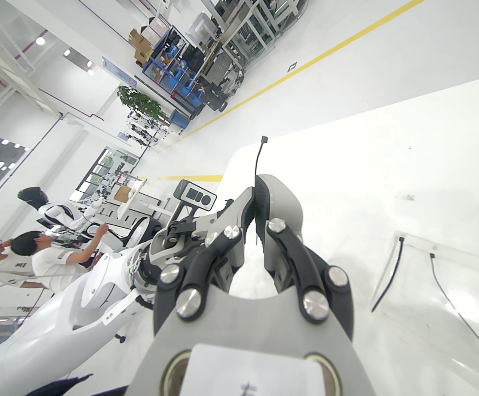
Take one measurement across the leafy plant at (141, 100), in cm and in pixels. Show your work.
Physical span ≈ 53.5 cm
Edges: (135, 110), (145, 94)
Span in the image = √((145 - 135)² + (110 - 94)²) = 19 px
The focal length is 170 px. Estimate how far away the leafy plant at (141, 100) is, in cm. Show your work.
Depth = focal length · physical span / span in the image = 170 · 53.5 / 19 = 478.7 cm
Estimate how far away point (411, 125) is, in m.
0.263
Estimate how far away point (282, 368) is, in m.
0.043
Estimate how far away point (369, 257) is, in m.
0.221
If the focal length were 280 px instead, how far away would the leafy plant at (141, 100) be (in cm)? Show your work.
Depth = focal length · physical span / span in the image = 280 · 53.5 / 19 = 788.4 cm
